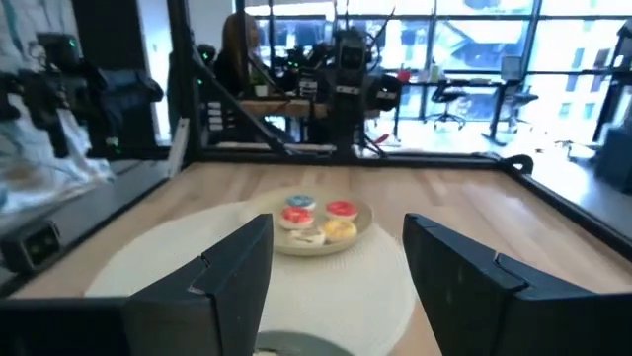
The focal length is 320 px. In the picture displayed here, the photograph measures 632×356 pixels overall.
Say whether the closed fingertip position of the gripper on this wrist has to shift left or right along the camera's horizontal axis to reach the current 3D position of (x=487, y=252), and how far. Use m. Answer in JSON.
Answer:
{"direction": "right", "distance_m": 0.031}

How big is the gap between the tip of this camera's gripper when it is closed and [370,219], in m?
0.365

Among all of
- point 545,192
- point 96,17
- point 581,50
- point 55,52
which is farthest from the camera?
point 581,50

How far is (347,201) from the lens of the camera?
531 millimetres

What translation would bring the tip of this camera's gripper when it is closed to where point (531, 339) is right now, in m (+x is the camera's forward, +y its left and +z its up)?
(-0.053, -0.028, -0.010)

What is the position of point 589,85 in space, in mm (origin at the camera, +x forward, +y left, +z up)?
(3770, -3244, 1101)

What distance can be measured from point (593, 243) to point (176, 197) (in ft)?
2.177

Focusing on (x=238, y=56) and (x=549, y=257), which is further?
(x=238, y=56)

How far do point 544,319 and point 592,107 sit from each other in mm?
5069

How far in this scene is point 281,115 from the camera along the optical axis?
185.1cm

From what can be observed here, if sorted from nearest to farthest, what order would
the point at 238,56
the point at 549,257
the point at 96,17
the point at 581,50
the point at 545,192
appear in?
1. the point at 549,257
2. the point at 545,192
3. the point at 238,56
4. the point at 96,17
5. the point at 581,50

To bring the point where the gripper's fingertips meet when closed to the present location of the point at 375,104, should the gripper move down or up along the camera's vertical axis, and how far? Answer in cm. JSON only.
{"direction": "up", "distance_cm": 15.1}

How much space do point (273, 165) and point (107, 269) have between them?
431mm

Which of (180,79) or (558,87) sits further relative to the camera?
(558,87)

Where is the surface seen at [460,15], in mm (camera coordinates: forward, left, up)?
(3788, -1729, 1935)

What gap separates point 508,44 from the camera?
3.812m

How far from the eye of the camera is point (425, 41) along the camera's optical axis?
154.06 inches

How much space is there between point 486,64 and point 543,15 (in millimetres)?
761

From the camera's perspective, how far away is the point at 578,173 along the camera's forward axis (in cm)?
326.7

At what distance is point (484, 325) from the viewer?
69mm

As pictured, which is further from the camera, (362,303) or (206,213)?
(206,213)

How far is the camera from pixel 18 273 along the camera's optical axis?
370 mm

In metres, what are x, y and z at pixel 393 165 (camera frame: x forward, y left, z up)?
(0.755, -0.184, 0.031)

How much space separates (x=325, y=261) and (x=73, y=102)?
68.1cm

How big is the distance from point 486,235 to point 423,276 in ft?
1.432

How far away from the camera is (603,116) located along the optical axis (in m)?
3.632

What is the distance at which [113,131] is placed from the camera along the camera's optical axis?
0.795 m
